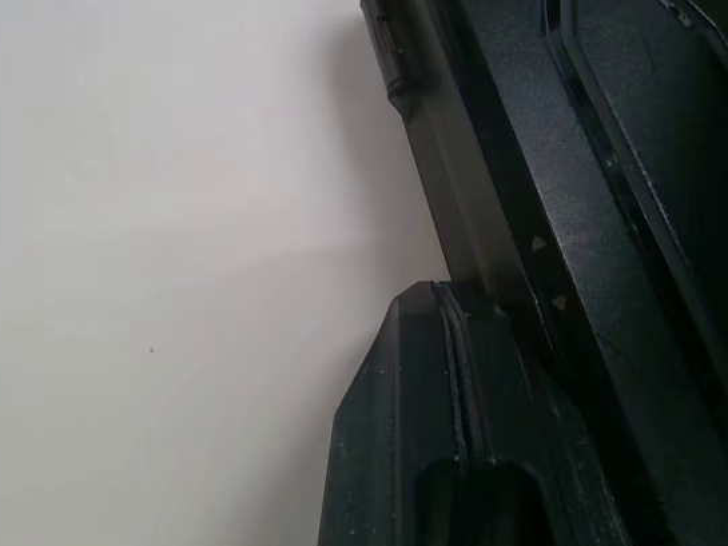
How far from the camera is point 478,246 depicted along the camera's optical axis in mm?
87

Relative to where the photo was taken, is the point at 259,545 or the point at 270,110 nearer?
the point at 259,545

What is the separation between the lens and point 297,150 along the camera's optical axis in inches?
4.48

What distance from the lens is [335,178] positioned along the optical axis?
11.2 cm

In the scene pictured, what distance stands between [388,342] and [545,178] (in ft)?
0.109

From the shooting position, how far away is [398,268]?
0.347 ft

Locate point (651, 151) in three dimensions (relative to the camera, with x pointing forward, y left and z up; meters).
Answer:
(0.083, -0.047, 0.020)

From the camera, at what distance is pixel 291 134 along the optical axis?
0.115 meters

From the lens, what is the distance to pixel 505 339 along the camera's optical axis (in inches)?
2.77

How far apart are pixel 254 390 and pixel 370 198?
4.6 centimetres

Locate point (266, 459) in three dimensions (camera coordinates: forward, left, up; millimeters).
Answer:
(89, 16, -31)

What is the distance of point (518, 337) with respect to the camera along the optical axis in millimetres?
77

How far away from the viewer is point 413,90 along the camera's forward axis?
4.14 inches

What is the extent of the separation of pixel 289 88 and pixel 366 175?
0.028m

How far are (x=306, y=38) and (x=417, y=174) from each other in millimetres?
45

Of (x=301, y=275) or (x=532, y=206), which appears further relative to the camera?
(x=301, y=275)

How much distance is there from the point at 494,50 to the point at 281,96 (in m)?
0.052

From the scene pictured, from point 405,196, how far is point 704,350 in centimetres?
6.4

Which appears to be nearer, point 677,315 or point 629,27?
point 677,315

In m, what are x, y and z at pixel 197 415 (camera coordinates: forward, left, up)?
(0.091, 0.028, -0.024)

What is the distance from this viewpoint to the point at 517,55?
86 millimetres
